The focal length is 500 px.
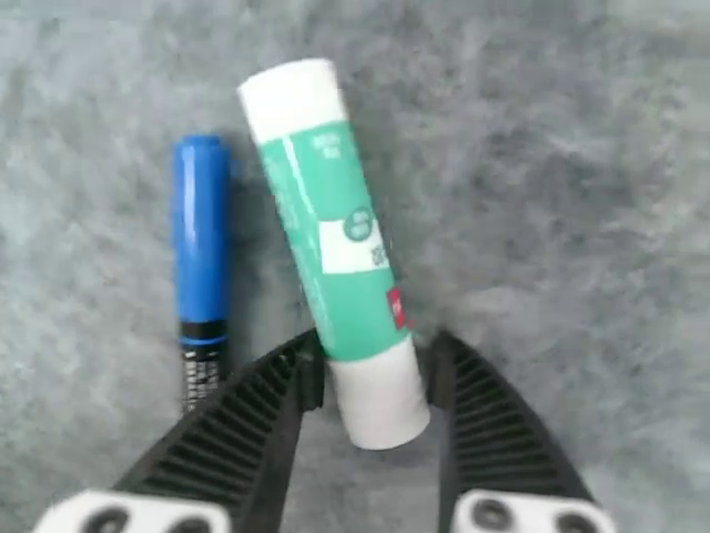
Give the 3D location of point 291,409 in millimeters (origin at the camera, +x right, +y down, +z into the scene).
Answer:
(-16, 30, 105)

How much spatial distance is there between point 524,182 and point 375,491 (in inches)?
3.39

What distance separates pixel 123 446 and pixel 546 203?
4.82 inches

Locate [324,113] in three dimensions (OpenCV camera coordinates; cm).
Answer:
(-0.8, -3.0, 9.9)

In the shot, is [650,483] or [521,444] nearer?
[521,444]

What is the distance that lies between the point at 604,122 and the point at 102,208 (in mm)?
116

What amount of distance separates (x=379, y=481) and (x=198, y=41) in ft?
0.38

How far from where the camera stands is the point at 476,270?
4.64 inches

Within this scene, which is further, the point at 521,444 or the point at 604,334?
the point at 604,334

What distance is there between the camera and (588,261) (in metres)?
0.12

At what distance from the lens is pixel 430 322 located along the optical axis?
4.76 inches

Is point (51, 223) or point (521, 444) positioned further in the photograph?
point (51, 223)

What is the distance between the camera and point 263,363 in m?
0.11

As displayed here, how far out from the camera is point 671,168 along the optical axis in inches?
4.38

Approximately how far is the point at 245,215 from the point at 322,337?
3.4 centimetres

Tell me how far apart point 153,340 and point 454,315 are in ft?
0.24

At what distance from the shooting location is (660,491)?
0.13 metres

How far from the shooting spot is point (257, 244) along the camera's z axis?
120mm

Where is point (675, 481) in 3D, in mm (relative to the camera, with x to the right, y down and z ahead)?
(78, 54, 125)

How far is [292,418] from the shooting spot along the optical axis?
0.349ft

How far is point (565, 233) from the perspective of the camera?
0.12 metres
